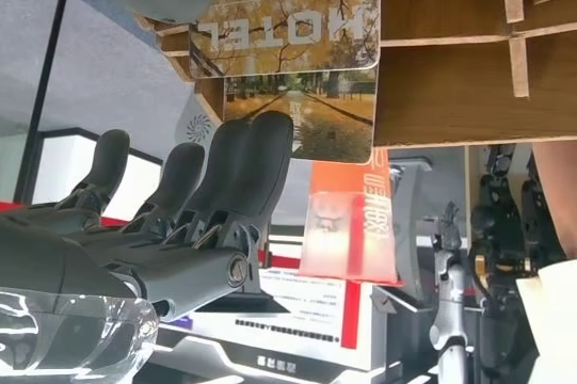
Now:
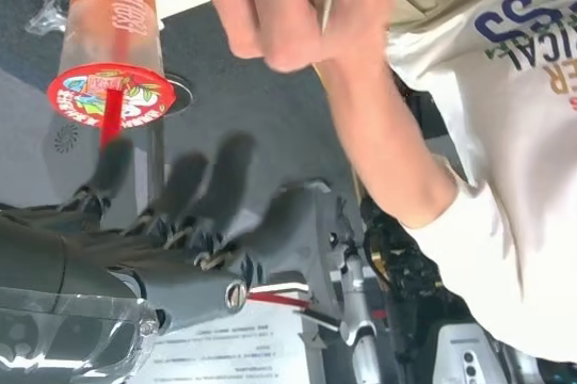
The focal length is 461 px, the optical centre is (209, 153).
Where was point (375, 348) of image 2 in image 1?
[464, 358]
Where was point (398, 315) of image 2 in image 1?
[493, 330]
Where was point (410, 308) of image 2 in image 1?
[507, 326]
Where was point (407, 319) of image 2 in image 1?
[503, 336]
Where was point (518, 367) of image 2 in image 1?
out of view
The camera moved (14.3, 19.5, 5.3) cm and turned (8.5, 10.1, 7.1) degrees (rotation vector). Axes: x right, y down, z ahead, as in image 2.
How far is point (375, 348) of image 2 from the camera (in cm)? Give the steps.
Same point in image 1: (464, 358)
Lens distortion: small
Without the rotation = (464, 358) rotated by (-8.5, -10.1, -7.1) degrees = (407, 395)
Disparity in y = 395 − 348 = 47 px
Pixels from centre = 395 − 153 = 242 px
Depth = (focal length × move down − pixels from centre × move ahead) / disparity = (461 × 19.5 − 242 × 5.3) / 47 = (8989.5 − 1282.6) / 47 = 7706.9 / 47 = 164.0 cm
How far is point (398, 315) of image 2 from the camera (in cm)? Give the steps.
Same point in image 1: (493, 330)
Lens distortion: small
Without the rotation = (493, 330) rotated by (-8.5, -10.1, -7.1) degrees = (427, 361)
Disparity in y = 361 − 315 = 46 px
Pixels from centre = 361 − 153 = 208 px
Depth = (focal length × move down − pixels from centre × move ahead) / disparity = (461 × 19.5 − 208 × 5.3) / 46 = (8989.5 − 1102.4) / 46 = 7887.1 / 46 = 171.5 cm
